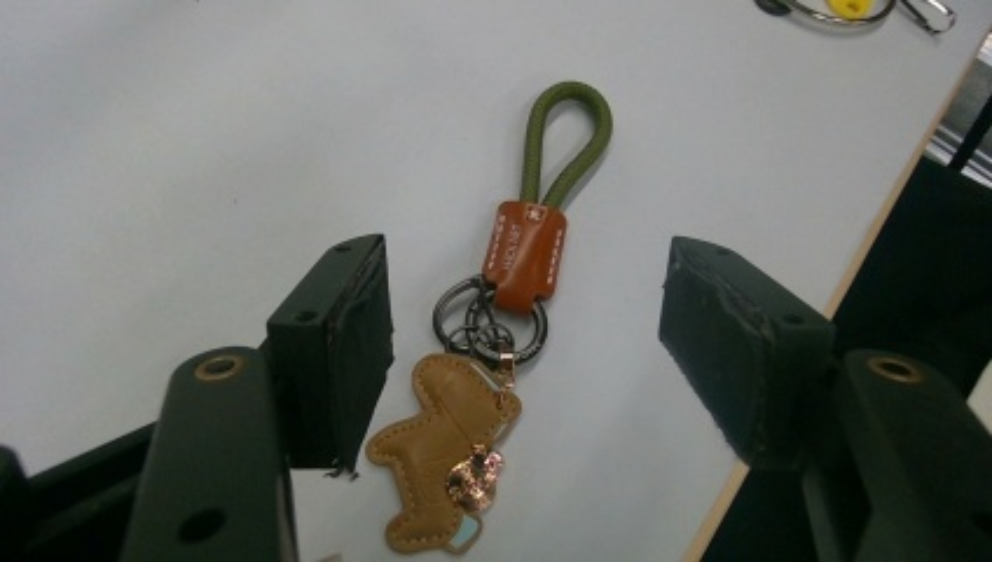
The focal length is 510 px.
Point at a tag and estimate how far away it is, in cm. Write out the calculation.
Pixel: (522, 263)
Opposite edges: (512, 310), (533, 204)
Span in the image = sqrt((533 - 512)^2 + (310 - 204)^2) = 108 px
Real span ≈ 3.9 cm
Depth = focal length * real span / span in the image = 510 * 3.9 / 108 = 18.4 cm
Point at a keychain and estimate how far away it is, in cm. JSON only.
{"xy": [436, 450], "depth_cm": 15.2}
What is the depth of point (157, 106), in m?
0.188
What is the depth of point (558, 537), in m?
0.155
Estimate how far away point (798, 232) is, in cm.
20.6
